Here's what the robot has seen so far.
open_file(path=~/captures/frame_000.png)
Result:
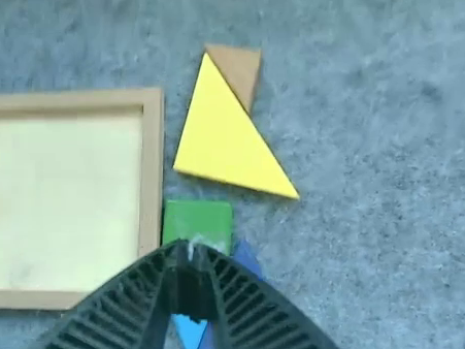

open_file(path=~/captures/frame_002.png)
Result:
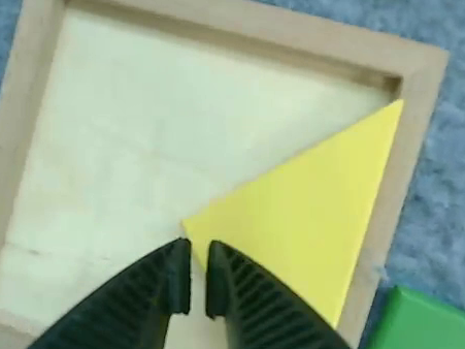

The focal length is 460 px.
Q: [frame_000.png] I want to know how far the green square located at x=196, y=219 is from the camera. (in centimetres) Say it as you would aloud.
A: Twenty-four centimetres.
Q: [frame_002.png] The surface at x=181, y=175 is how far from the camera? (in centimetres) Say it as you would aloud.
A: Fourteen centimetres.
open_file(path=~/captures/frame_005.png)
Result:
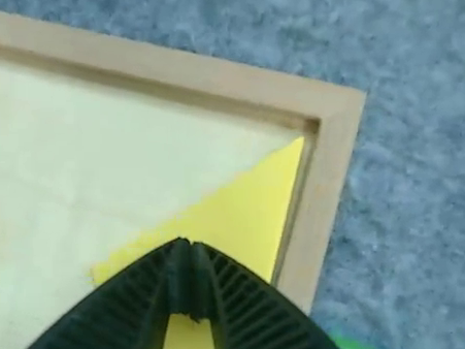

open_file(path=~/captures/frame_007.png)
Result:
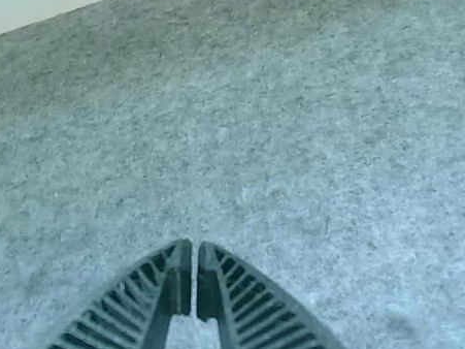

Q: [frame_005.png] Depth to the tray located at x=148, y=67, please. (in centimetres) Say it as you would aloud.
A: Thirteen centimetres.
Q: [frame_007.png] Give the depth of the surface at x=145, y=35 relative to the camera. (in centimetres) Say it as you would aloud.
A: Thirty-three centimetres.
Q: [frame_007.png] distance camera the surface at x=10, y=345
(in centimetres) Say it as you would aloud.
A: Twenty-three centimetres.
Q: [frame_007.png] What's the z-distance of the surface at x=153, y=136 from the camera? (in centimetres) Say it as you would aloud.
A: Twenty-eight centimetres.
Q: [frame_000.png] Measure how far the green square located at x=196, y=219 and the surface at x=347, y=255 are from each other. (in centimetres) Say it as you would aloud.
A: Eight centimetres.
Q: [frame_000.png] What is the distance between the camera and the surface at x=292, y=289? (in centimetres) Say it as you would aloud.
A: Twenty-four centimetres.
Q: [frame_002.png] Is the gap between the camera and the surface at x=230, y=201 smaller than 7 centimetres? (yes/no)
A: No.
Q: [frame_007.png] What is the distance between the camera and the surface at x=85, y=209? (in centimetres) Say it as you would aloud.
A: Twenty-six centimetres.
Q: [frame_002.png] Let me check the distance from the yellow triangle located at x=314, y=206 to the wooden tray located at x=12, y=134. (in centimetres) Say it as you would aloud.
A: Nine centimetres.
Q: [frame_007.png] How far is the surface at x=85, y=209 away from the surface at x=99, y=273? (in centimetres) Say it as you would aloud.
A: Four centimetres.
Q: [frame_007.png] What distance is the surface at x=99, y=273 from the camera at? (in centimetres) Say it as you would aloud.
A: Twenty-four centimetres.
